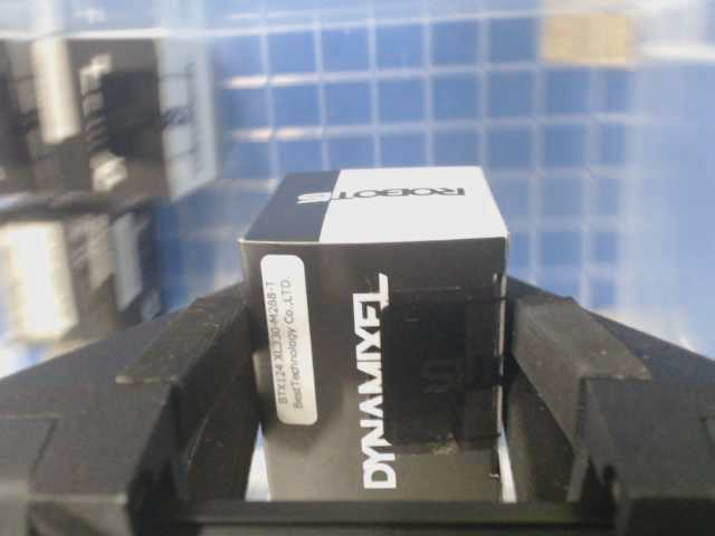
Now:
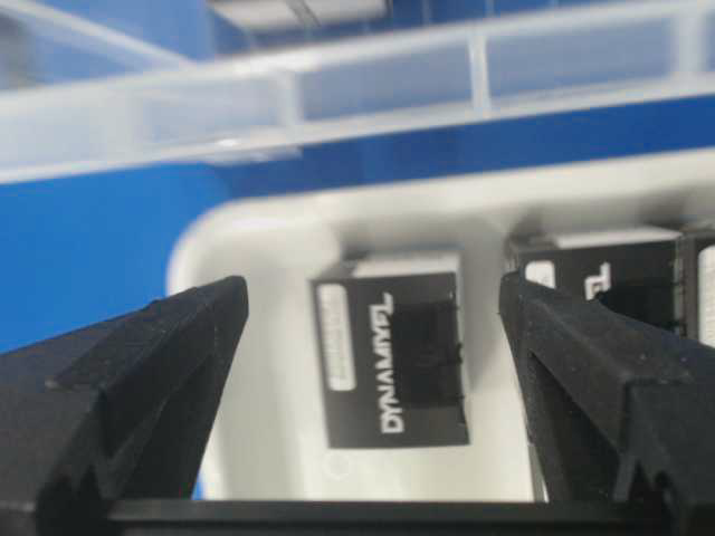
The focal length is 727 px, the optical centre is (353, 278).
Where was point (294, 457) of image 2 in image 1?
out of view
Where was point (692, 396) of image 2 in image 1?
on the gripper
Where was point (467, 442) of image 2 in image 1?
out of view
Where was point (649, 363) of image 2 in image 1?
on the gripper
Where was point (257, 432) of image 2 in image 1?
out of view
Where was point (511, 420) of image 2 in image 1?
out of view
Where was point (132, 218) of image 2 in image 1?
out of view
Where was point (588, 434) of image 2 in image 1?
on the gripper
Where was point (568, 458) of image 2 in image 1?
on the gripper
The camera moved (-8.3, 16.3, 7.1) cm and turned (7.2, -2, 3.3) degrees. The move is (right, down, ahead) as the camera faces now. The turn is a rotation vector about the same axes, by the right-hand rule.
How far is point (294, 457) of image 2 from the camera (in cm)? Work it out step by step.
Match in image 1: out of view, so can't triangulate
Estimated depth ≈ 29.7 cm
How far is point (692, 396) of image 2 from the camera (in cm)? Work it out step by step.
Match in image 1: it moves with the camera, so can't triangulate
Estimated depth ≈ 8.6 cm
